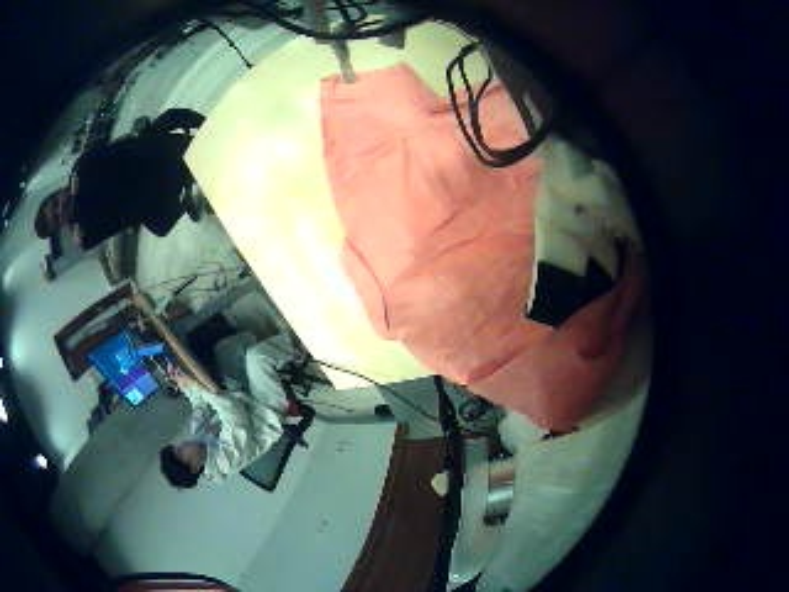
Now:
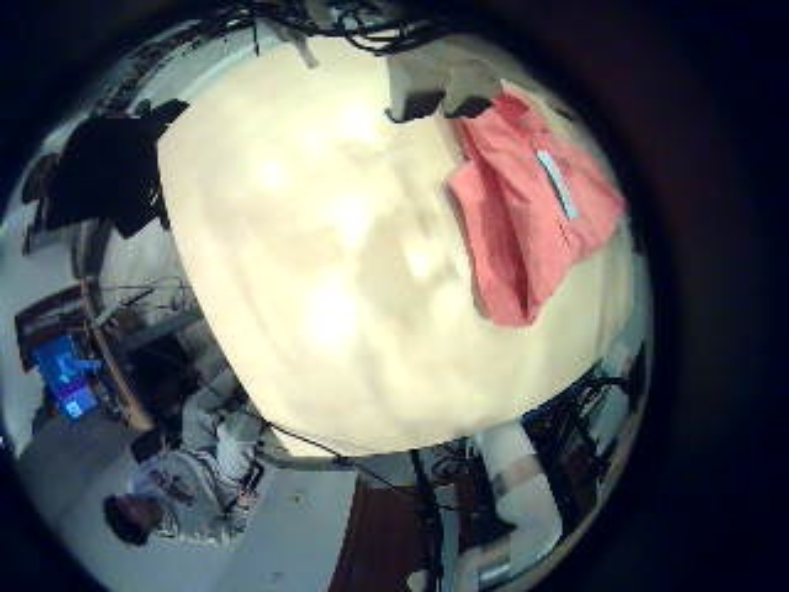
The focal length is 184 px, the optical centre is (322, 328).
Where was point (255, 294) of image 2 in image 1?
[300, 265]
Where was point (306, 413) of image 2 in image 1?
[345, 348]
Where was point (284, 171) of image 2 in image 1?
[306, 176]
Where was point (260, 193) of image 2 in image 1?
[292, 194]
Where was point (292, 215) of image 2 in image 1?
[318, 208]
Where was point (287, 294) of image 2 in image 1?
[323, 262]
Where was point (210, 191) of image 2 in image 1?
[252, 195]
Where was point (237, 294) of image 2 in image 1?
[288, 267]
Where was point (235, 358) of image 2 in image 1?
[290, 313]
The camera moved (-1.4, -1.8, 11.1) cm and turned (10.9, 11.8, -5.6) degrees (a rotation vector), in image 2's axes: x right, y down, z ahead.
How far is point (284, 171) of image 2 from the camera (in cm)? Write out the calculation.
Match in image 1: (306, 176)
Lens distortion: too large to triangulate
Depth ~ 17.4 cm
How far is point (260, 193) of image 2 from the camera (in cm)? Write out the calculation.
Match in image 1: (292, 194)
Lens distortion: too large to triangulate
Depth ~ 19.0 cm
